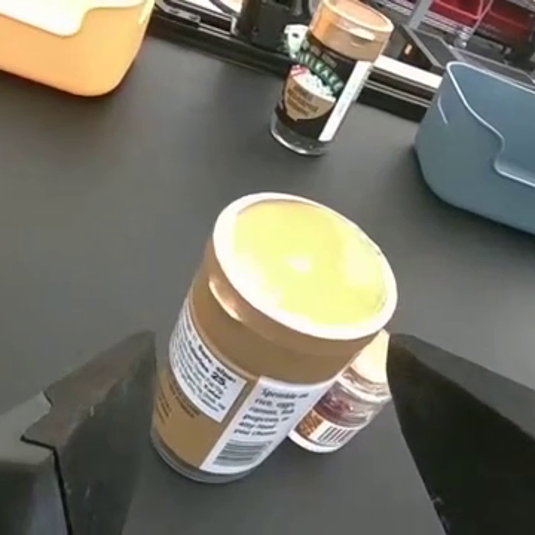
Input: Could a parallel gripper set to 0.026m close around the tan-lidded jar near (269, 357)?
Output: no
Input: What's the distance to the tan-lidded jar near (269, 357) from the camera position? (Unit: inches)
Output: 5.2
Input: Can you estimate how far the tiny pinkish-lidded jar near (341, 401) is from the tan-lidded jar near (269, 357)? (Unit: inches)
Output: 3.1
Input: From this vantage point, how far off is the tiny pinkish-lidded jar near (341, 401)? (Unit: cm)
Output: 19.6
